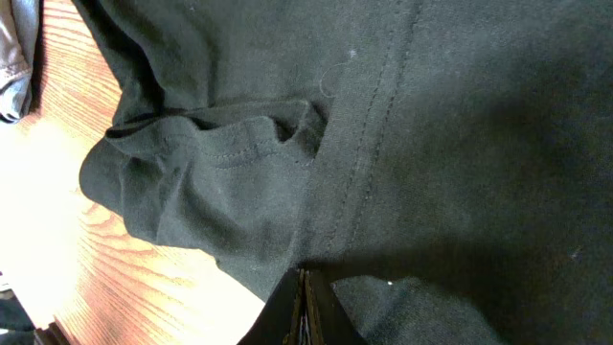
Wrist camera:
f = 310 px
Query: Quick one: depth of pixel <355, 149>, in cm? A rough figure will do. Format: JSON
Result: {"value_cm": 10}
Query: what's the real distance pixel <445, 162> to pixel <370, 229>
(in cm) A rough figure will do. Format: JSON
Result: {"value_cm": 3}
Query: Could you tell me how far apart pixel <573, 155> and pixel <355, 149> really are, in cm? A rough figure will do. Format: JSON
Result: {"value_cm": 6}
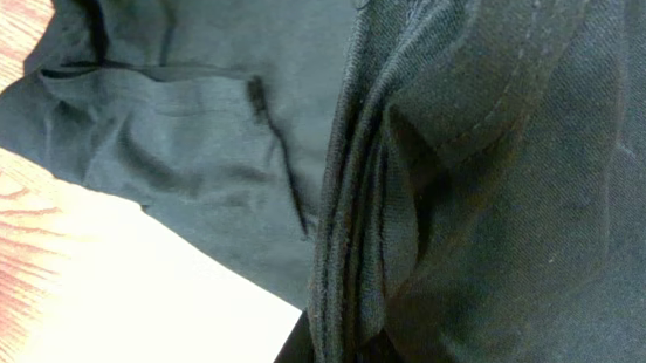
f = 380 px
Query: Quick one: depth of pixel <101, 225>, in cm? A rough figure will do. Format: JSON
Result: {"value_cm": 26}
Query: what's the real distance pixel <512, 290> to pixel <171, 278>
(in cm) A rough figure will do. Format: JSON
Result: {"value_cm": 20}
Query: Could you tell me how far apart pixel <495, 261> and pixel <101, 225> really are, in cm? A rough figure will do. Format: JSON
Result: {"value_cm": 25}
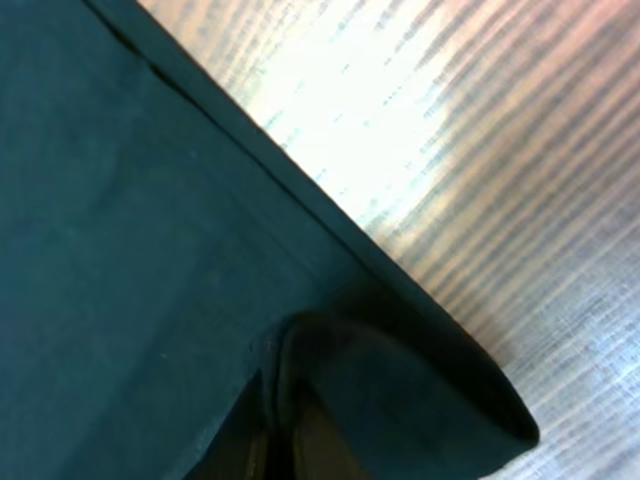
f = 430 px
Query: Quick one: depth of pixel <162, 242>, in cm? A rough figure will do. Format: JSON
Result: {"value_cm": 17}
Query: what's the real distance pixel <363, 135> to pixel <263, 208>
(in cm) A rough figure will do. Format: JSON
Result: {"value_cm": 4}
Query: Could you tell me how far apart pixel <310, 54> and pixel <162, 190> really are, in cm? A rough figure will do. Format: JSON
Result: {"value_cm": 7}
